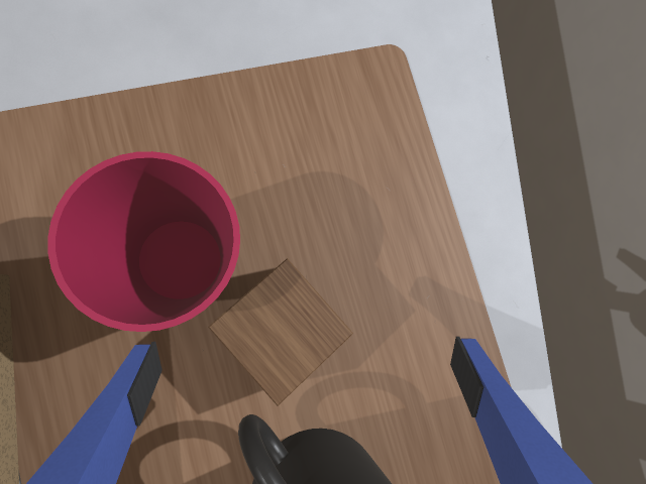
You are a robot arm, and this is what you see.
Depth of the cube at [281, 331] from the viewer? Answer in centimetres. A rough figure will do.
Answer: 23 centimetres.
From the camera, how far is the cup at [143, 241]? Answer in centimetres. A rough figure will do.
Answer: 27 centimetres.
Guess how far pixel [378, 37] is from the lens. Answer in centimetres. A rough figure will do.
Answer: 33 centimetres.
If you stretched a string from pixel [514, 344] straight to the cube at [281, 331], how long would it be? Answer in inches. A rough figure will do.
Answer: 7 inches.
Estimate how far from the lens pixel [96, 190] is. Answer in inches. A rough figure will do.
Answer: 8 inches.
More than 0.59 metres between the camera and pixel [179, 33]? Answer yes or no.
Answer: No.
